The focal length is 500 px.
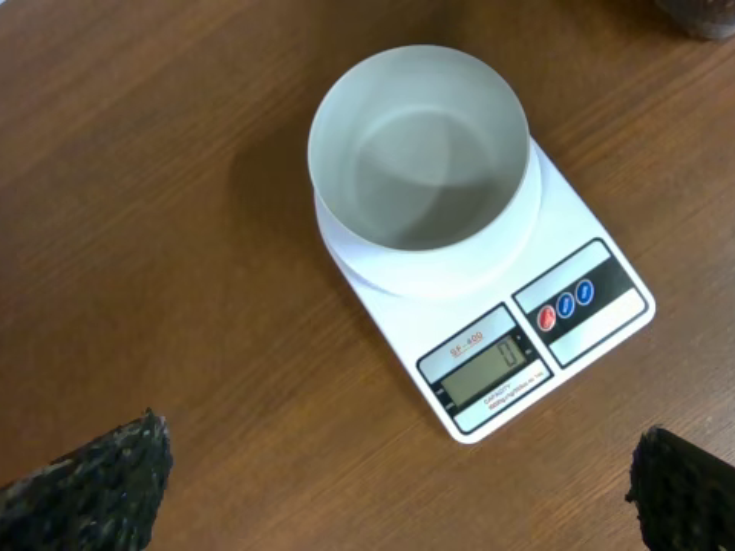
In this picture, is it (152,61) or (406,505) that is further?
(152,61)

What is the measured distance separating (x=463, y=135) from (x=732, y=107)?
196 mm

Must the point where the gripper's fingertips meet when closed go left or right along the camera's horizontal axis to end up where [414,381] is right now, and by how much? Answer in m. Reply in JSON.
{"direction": "right", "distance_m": 0.022}

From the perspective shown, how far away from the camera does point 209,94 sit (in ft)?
1.303

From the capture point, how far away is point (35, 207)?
1.329 feet

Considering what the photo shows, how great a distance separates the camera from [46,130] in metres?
0.417

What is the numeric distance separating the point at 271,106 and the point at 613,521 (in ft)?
1.214

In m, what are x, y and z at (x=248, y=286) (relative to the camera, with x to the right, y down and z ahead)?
(-0.083, 0.008, 0.361)

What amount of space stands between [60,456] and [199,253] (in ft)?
0.557

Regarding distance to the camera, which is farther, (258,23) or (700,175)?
(258,23)

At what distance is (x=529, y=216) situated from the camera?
0.985 ft

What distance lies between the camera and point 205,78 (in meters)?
0.401

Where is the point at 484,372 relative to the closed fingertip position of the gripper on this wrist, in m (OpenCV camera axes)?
(0.066, 0.026, 0.208)

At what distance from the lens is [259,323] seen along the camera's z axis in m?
0.354

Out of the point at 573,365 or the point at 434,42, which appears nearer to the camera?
the point at 573,365

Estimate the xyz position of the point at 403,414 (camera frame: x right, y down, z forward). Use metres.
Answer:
(0.024, 0.091, 0.325)

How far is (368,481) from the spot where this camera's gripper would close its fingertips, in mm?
247

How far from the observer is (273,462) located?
1.097 feet

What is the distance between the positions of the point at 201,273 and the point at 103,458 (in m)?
0.302

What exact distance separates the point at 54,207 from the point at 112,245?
6.1 cm

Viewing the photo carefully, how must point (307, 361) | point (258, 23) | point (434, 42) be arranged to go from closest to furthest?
1. point (307, 361)
2. point (434, 42)
3. point (258, 23)

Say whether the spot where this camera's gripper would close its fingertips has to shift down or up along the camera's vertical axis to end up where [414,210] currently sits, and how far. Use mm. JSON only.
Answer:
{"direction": "up", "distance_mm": 74}

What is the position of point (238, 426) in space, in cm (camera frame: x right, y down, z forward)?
(-8.7, 10.2, 34.3)

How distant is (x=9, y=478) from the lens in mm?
366

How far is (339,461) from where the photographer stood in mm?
327

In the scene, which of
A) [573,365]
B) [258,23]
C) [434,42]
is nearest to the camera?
[573,365]

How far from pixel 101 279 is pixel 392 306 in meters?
0.223
